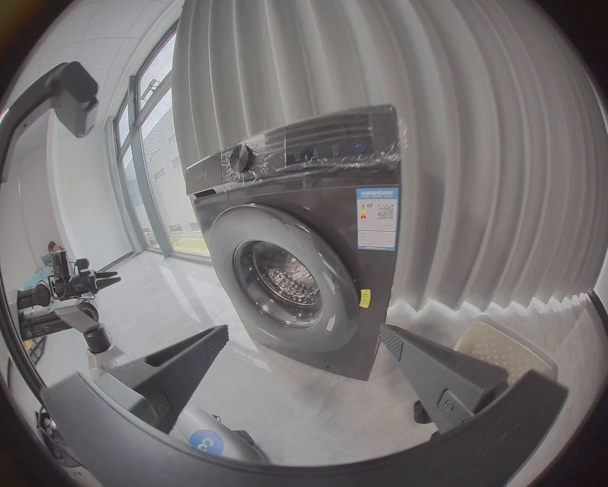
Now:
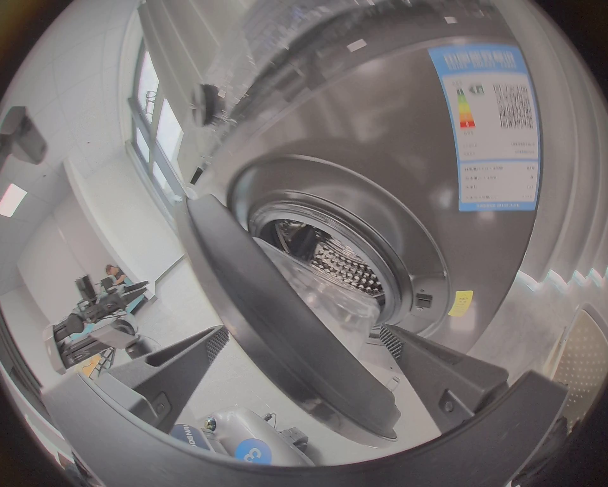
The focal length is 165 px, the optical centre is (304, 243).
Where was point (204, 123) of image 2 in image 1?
[241, 171]
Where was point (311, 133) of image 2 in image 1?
[302, 205]
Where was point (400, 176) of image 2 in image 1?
[335, 232]
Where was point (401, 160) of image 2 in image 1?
[336, 226]
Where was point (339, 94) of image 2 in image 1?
[319, 195]
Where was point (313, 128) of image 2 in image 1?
[304, 203]
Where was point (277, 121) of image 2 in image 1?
[287, 193]
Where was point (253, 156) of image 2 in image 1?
[265, 202]
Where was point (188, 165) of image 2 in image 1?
[202, 183]
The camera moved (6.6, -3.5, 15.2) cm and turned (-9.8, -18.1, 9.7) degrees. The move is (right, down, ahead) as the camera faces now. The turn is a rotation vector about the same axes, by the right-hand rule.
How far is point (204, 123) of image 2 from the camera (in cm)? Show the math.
Same point in image 1: (241, 171)
Lens distortion: too large to triangulate
Estimated depth ~ 16.3 cm
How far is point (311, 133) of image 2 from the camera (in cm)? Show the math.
Same point in image 1: (302, 205)
Lens distortion: too large to triangulate
Estimated depth ~ 12.1 cm
